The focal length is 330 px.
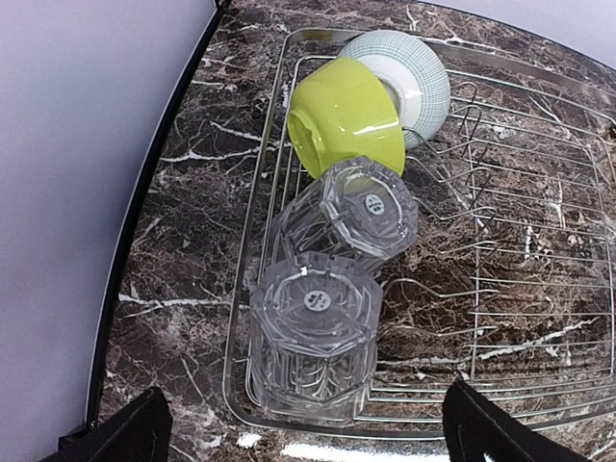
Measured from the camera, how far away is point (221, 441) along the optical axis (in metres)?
0.258

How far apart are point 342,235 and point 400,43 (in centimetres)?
16.5

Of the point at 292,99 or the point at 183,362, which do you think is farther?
the point at 183,362

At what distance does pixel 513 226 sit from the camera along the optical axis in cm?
30.2

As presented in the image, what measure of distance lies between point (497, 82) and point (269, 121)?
1.023 feet

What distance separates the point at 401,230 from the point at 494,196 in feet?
0.651

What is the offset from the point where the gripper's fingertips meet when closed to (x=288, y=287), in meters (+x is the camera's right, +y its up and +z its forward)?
(-0.008, 0.026, 0.075)

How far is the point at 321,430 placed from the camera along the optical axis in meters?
0.258

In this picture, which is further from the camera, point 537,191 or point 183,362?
point 537,191

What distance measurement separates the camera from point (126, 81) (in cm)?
32.8

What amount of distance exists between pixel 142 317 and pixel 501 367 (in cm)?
35.8

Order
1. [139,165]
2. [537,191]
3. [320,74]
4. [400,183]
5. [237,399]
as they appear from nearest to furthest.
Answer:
[400,183] < [320,74] < [237,399] < [537,191] < [139,165]

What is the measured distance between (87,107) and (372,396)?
395mm

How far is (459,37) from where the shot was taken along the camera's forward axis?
390 mm

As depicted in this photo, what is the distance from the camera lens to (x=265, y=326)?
15.7cm

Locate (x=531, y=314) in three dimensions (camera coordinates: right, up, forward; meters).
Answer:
(0.235, -0.083, 0.271)

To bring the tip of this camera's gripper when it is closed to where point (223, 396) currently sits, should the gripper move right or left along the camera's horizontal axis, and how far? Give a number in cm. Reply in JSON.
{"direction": "left", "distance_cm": 7.2}

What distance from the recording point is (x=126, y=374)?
0.920 ft

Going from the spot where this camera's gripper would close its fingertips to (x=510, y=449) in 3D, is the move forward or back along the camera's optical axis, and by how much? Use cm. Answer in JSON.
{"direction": "back", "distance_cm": 3.9}

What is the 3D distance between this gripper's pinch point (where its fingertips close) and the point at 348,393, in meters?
0.081

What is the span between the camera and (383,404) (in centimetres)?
26.1

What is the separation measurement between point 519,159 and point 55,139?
1.627ft

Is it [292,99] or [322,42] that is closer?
[292,99]

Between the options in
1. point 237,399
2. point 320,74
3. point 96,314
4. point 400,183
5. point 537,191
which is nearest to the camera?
point 400,183

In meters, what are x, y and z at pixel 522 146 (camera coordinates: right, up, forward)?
(0.270, 0.104, 0.330)

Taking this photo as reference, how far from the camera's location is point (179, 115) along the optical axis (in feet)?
1.210

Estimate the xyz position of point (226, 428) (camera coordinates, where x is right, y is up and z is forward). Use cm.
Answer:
(-6.7, -18.0, 26.2)
